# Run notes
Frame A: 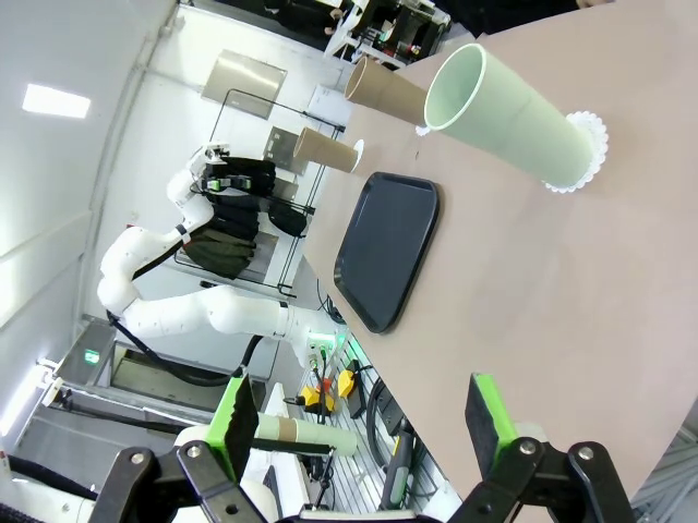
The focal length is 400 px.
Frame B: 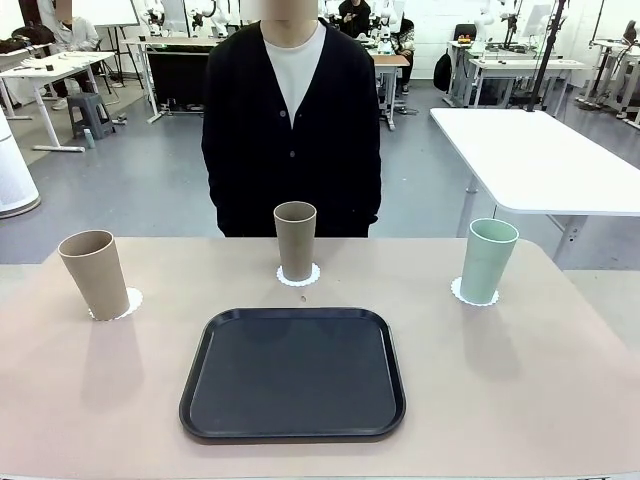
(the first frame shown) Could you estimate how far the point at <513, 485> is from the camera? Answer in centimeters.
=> Roughly 8 cm.
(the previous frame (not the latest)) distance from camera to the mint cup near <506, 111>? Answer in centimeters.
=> Roughly 28 cm.
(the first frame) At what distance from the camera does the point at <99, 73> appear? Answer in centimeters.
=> Roughly 259 cm.
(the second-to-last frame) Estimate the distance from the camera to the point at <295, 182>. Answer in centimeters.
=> Roughly 434 cm.
